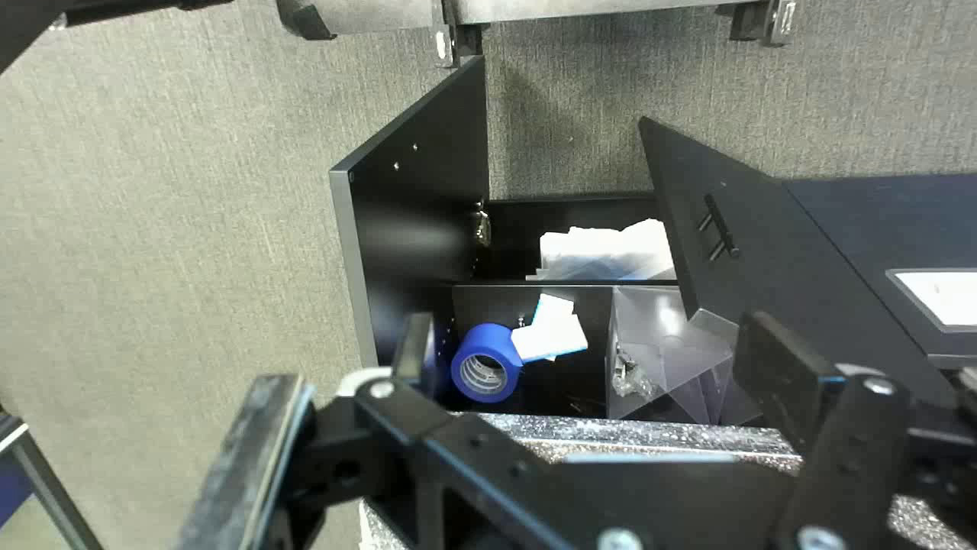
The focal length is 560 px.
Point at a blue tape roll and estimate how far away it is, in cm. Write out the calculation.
Pixel: (486, 363)
Edge pixels: (473, 399), (502, 326)
Size in the image = sqrt((502 - 473)^2 + (399 - 326)^2) = 79 px
True size ≈ 13.5 cm
Distance from the camera = focal length * true size / size in the image = 560 * 13.5 / 79 = 95.7 cm
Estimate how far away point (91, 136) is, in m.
1.506
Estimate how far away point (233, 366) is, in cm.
181.4
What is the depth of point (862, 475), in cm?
8.4
